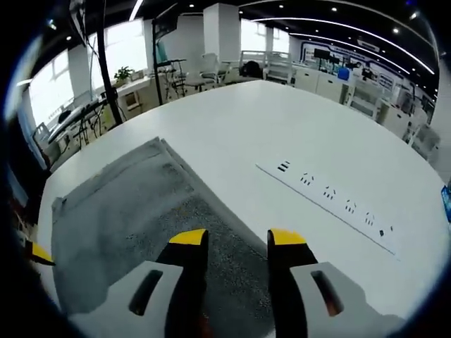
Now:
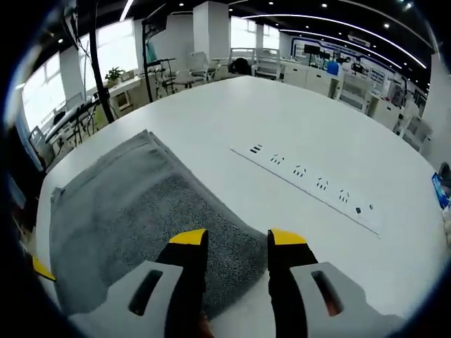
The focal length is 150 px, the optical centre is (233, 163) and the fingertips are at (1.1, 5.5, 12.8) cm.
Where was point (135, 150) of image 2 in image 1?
[146, 161]
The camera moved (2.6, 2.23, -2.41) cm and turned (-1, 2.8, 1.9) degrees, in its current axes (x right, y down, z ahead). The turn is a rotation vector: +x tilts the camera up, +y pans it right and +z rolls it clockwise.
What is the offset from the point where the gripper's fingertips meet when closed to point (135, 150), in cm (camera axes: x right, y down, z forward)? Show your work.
Same point in image 1: (146, 161)
Lens distortion: too large to triangulate
Depth by eye: about 26.2 cm
Right of the camera: about -20.5 cm
Down from the camera: about -2.8 cm
Offset = (right, down, depth) - fingertips = (-20.5, -2.8, 26.2) - (1.1, 5.5, 12.8) = (-21.6, -8.3, 13.4) cm
Would closing now pinch that exact spot? no
